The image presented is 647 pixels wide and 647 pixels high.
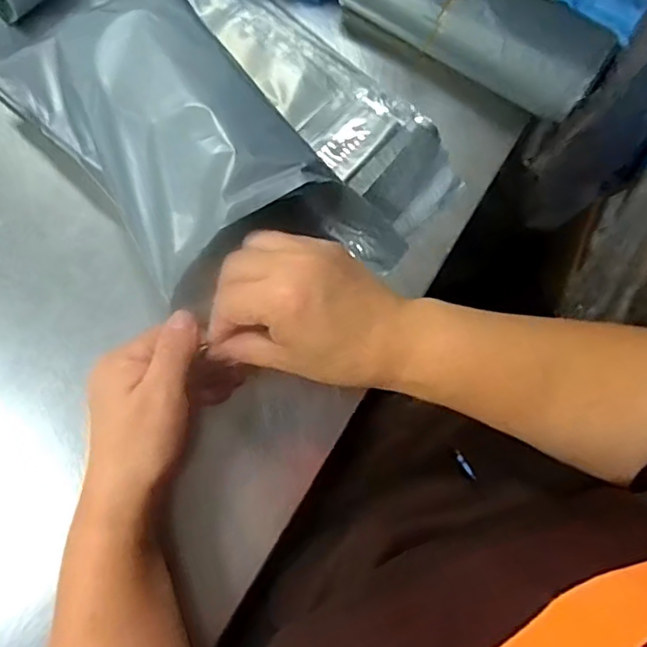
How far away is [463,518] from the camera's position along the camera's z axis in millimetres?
375

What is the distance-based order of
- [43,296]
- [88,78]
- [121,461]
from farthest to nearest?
[43,296] → [88,78] → [121,461]

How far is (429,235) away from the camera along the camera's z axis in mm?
458

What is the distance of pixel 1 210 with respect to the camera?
1.427 feet

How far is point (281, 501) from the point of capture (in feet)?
1.37

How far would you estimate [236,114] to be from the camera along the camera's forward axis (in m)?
0.37

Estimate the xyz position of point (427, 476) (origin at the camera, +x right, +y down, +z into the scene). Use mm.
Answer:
(66, 97, 414)

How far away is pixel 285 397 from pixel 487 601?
18.7 centimetres

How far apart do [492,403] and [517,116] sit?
0.809ft

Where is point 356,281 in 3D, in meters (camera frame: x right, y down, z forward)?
(0.018, -0.026, 0.346)

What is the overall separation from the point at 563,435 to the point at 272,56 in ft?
1.12

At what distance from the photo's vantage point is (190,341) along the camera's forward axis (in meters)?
0.37

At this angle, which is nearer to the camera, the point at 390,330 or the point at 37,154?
the point at 390,330

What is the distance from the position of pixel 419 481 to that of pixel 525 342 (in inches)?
4.90

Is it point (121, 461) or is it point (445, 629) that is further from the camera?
point (121, 461)

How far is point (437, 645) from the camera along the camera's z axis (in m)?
0.28

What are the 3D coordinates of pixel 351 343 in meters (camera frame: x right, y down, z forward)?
(0.014, 0.009, 0.335)

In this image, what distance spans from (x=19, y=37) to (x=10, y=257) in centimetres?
18.1

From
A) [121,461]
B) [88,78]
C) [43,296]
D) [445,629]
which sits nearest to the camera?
[445,629]

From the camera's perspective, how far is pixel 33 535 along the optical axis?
408 millimetres

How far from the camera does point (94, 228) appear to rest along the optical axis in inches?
17.16

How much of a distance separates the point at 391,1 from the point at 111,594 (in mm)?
437

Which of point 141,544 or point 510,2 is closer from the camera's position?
point 141,544
